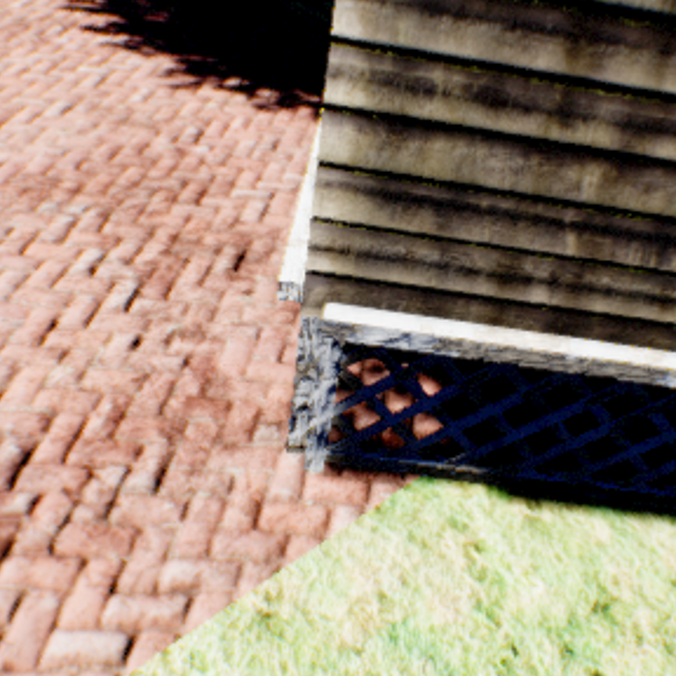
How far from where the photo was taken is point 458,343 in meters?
3.06

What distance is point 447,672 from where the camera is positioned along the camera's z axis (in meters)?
3.13

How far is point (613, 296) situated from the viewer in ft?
9.74

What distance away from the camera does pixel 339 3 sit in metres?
2.33

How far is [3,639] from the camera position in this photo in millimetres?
3066

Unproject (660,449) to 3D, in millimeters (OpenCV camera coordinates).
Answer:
(1864, 626, 4199)

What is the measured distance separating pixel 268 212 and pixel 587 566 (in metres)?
3.33

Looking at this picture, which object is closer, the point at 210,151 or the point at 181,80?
the point at 210,151

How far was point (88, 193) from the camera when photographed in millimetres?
5486

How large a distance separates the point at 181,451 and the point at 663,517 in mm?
2482

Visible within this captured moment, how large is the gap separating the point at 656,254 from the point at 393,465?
1699mm

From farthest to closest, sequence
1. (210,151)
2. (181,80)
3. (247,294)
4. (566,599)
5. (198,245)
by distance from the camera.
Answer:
(181,80) > (210,151) > (198,245) > (247,294) > (566,599)

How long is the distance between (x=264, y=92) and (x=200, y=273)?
3.00 metres

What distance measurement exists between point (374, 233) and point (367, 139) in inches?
15.5

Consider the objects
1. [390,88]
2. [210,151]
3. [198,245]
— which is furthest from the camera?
[210,151]

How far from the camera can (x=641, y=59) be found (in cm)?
234

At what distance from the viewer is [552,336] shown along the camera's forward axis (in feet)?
10.2

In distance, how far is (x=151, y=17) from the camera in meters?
8.33

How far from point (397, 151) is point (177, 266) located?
8.62ft

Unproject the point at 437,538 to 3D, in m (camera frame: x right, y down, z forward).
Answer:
(0.49, 0.94, 3.61)

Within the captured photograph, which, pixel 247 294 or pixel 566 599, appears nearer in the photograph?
pixel 566 599

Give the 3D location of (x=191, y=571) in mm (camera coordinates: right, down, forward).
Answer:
(-605, 982, 3346)

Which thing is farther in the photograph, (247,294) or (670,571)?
(247,294)
